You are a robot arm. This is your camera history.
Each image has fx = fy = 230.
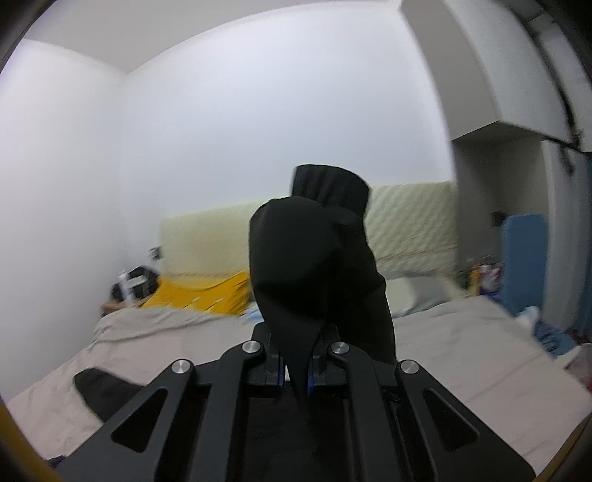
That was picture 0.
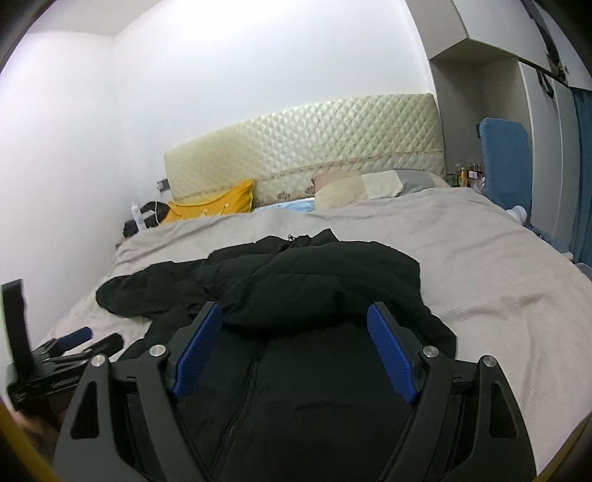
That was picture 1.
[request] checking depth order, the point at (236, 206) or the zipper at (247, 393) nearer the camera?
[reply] the zipper at (247, 393)
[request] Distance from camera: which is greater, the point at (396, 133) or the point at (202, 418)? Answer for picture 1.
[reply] the point at (396, 133)
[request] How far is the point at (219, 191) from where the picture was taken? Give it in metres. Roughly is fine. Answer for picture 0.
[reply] 1.26 m
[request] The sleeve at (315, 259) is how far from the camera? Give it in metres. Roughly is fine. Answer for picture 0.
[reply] 0.10 m
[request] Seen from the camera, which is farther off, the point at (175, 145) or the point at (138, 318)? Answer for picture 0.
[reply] the point at (175, 145)
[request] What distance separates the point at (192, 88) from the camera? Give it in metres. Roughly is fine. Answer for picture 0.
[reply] 1.18 m
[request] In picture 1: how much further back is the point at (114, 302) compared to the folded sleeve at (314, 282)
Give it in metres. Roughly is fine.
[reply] 0.21 m
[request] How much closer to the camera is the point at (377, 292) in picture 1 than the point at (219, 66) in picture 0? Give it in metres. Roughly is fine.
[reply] 0.84 m
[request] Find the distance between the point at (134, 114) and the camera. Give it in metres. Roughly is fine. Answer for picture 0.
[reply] 1.28 m
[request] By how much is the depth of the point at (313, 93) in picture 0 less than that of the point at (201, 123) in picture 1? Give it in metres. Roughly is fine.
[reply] 0.17 m
